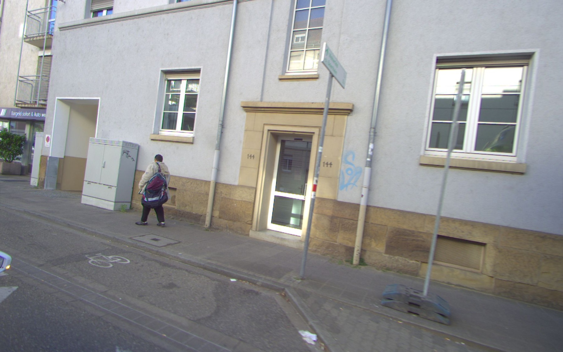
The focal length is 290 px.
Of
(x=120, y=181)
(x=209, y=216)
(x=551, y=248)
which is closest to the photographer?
(x=551, y=248)

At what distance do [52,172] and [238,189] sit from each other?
7.78 metres

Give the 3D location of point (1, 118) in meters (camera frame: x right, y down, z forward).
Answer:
(-12.97, -2.91, 13.31)

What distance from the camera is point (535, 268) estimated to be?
4.50 m

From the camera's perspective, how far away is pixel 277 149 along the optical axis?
22.8 ft

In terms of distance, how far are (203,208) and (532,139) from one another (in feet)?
21.6

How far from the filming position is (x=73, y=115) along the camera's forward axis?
34.7 feet

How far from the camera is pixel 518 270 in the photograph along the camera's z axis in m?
4.59

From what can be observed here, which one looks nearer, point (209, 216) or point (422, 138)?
point (422, 138)

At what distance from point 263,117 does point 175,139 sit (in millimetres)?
2587

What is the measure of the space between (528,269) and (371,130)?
3.27 metres

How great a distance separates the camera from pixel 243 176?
22.2 feet

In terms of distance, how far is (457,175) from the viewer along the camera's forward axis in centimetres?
502

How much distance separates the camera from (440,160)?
199 inches

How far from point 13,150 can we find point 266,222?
12.7 metres

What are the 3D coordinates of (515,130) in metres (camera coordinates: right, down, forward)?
(3.87, -0.86, 4.82)

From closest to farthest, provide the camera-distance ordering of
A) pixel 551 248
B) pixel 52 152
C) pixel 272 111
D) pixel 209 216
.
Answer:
pixel 551 248 → pixel 272 111 → pixel 209 216 → pixel 52 152

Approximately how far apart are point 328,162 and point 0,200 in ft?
28.9

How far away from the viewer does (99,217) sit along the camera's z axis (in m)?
6.96

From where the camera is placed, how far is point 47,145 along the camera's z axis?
398 inches

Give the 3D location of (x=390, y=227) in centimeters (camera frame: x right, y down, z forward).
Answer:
(200, 78, 538)

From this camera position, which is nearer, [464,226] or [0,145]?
[464,226]
